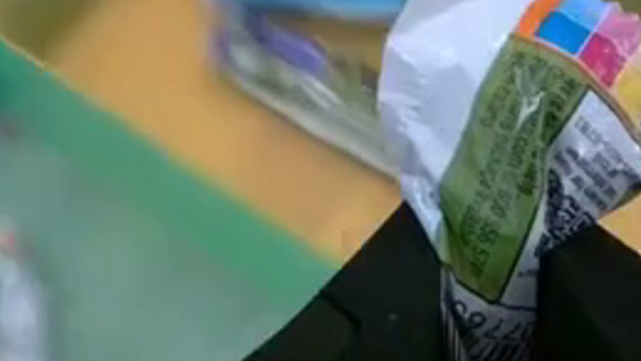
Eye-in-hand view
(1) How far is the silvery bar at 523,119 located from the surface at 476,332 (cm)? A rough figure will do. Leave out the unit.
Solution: 2
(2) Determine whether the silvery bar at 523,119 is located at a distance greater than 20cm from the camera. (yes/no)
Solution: no
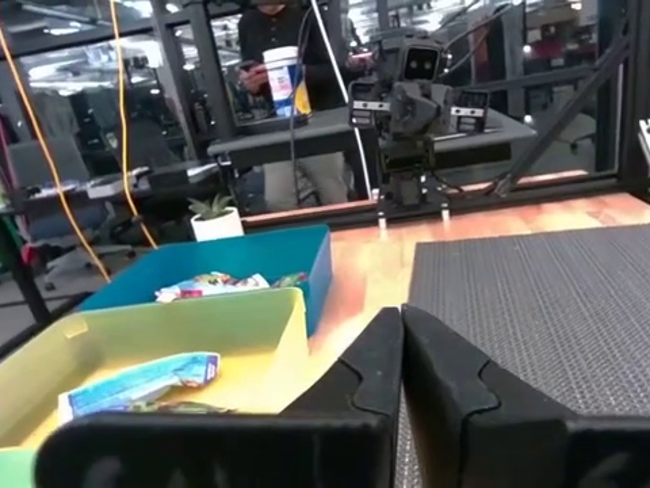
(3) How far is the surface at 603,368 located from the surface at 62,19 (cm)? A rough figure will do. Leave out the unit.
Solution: 443
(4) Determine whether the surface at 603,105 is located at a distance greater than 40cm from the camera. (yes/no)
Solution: yes
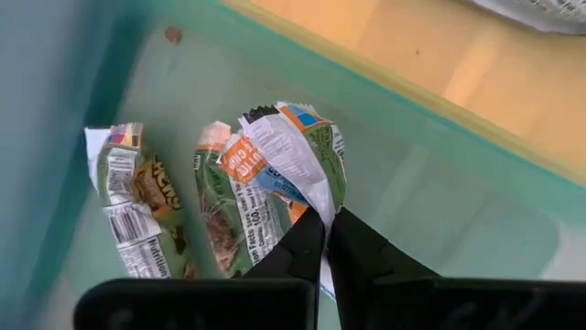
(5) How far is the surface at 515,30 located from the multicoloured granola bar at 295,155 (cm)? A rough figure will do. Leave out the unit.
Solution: 13
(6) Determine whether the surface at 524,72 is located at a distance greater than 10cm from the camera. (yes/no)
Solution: yes
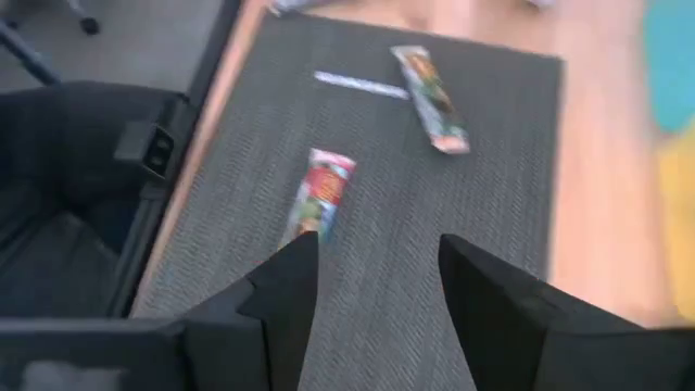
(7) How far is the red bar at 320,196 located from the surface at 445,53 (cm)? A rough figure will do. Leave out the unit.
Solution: 22
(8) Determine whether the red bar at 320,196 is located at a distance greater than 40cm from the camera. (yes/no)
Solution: no
